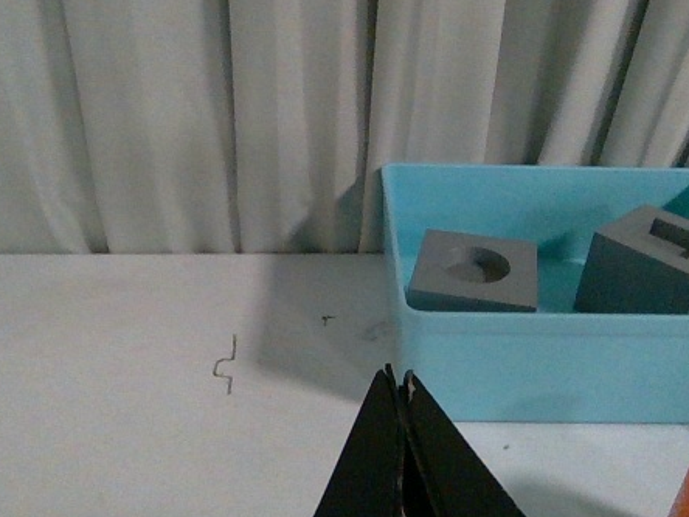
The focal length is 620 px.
Q1. between pixel [197, 241] and pixel [95, 48] which is further from camera
A1. When pixel [197, 241] and pixel [95, 48] are compared by camera distance, the farther is pixel [197, 241].

Q2. What distance is pixel [115, 120] from the camera at? (Unit: m)
A2. In this image, the depth of pixel [115, 120] is roughly 0.540 m.

Q3. Estimate how far from the lens pixel [433, 45] is. (Unit: m)
A3. Measured from the camera, pixel [433, 45] is 0.507 m away.

Q4. Give an estimate of the distance between pixel [433, 45] and pixel [50, 163]. (Unit: m)
A4. The direct distance between pixel [433, 45] and pixel [50, 163] works out to 0.362 m.

Q5. What is the distance between the camera and pixel [132, 266]? (Unit: m)
A5. The camera is separated from pixel [132, 266] by 0.613 m.

Q6. Pixel [104, 272]: less than 0.8 m from camera? Answer yes or no.
A6. yes

Q7. Estimate how far from the lens pixel [50, 163] is. (Unit: m)
A7. Pixel [50, 163] sits 0.564 m from the camera.

